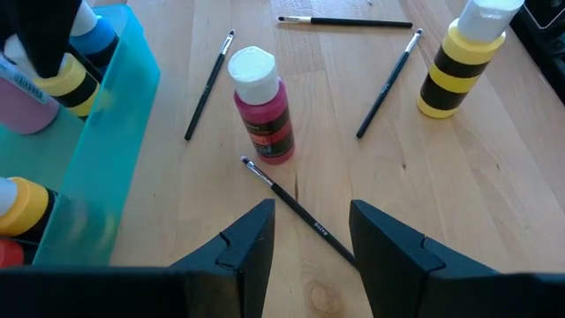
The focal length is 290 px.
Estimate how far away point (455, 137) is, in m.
0.234
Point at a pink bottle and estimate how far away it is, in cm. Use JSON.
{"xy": [259, 95], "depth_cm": 16.6}
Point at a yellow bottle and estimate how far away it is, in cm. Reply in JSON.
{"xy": [473, 40], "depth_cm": 17.6}
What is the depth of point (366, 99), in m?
0.260
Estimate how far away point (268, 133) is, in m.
0.197
